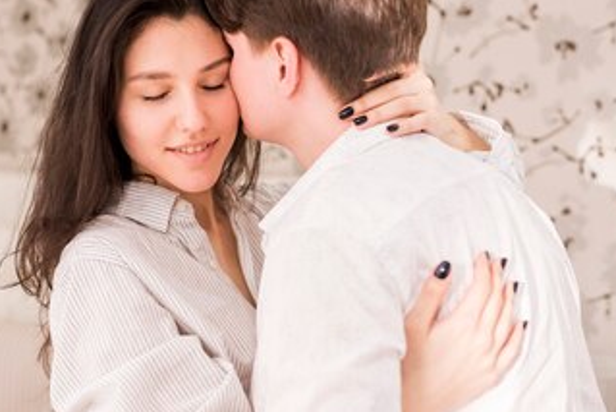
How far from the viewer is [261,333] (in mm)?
1027

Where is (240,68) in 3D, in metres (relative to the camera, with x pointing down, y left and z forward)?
(-0.16, 0.08, 1.26)

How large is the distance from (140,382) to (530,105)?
1746 millimetres

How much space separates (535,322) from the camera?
110cm

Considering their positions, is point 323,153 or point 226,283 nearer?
point 323,153

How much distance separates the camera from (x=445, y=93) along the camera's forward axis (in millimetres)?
2869

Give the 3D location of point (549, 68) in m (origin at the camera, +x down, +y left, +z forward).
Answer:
(-0.34, -0.59, 2.72)

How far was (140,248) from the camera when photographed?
1.38 m

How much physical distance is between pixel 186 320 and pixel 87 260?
5.8 inches

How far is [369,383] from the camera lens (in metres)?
0.93

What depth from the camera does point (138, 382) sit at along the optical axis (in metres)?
1.24

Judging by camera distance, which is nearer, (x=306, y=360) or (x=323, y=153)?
(x=306, y=360)

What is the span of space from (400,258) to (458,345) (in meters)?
0.11

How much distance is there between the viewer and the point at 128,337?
127cm

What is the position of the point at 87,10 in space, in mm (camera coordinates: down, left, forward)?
(-262, 295, 1418)

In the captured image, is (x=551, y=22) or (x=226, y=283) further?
(x=551, y=22)

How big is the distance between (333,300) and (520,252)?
24cm

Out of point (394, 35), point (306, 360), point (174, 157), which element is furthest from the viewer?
point (174, 157)

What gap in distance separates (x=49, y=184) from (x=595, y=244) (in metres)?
1.64

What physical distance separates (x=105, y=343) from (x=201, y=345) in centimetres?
13

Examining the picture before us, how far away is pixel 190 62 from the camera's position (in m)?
1.41

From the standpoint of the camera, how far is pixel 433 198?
1049 mm

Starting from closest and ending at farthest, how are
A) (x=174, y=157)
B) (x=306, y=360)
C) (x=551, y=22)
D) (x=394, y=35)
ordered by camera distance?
(x=306, y=360) < (x=394, y=35) < (x=174, y=157) < (x=551, y=22)
